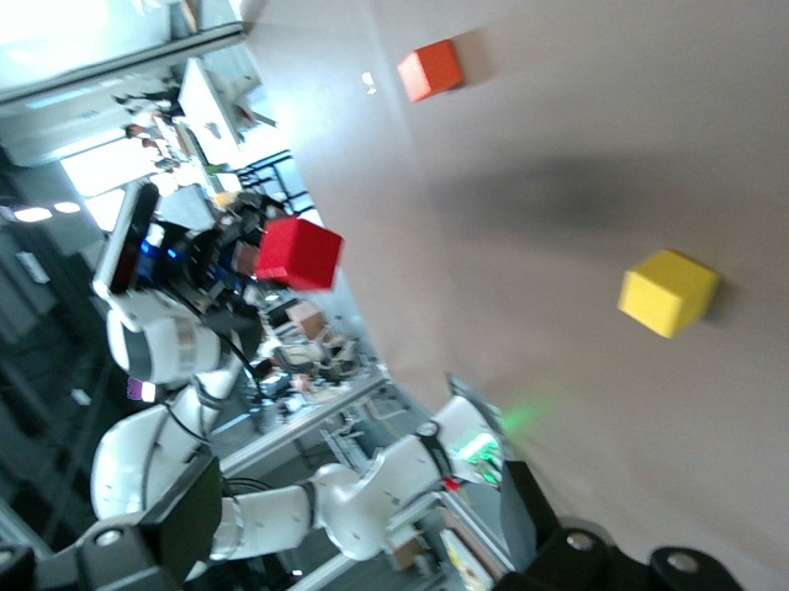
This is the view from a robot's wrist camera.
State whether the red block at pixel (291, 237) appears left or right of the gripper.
Left, that's it.
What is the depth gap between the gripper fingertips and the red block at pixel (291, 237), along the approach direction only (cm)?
Estimated 24 centimetres.
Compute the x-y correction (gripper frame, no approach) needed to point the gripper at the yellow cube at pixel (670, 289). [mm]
The gripper should go 235 millimetres right and 40 millimetres up.
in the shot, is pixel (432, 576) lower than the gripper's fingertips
Yes.
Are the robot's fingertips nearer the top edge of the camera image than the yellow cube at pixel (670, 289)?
No.
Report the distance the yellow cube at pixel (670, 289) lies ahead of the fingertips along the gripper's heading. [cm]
It's 23 centimetres.
